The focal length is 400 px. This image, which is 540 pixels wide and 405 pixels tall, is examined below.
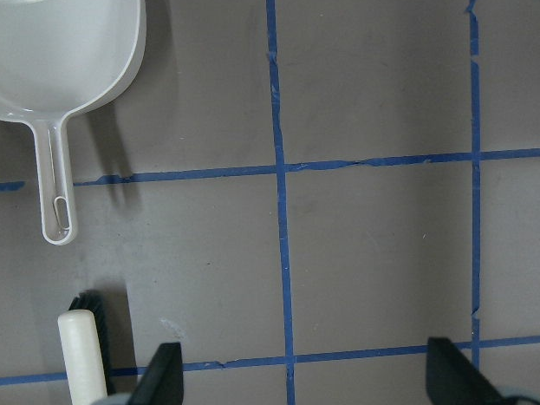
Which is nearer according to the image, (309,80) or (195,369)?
(309,80)

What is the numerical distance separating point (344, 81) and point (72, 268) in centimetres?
39.1

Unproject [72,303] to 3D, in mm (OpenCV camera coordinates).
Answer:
(-238, 121, 485)

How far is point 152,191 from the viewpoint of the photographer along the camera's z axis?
1.566 feet

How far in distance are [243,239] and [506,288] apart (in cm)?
33.5

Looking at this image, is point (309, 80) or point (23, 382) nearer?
point (309, 80)

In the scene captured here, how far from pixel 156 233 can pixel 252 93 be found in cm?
20.1

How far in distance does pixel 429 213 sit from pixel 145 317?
36.9 centimetres

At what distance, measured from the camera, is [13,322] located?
488 millimetres

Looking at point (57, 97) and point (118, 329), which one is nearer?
point (57, 97)

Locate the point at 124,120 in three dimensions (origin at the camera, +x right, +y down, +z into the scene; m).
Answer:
(-0.169, -0.095, 0.468)

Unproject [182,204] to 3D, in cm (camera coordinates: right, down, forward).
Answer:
(-10.4, 0.2, 48.0)

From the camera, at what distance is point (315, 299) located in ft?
1.631

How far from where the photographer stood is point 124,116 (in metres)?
0.467

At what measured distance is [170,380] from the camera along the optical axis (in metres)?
0.128

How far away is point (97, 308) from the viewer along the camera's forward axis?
0.487 metres

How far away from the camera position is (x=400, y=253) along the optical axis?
19.46 inches

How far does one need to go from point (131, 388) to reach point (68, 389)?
7.8 centimetres

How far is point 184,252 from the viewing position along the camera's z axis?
48.6cm

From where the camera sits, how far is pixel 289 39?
1.512ft

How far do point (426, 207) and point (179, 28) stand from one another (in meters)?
0.358
